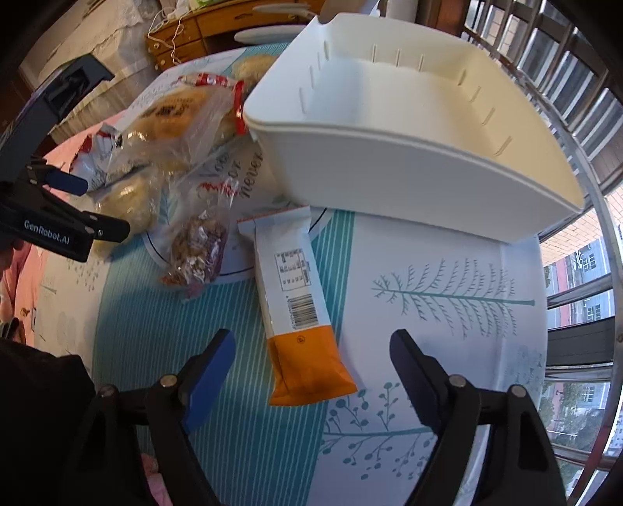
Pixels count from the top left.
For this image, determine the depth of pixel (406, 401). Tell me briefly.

It's about 13.7 centimetres away.

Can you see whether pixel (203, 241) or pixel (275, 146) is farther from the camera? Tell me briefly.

It would be pixel (203, 241).

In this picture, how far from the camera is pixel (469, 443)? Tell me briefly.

It's roughly 4.1 centimetres from the lens.

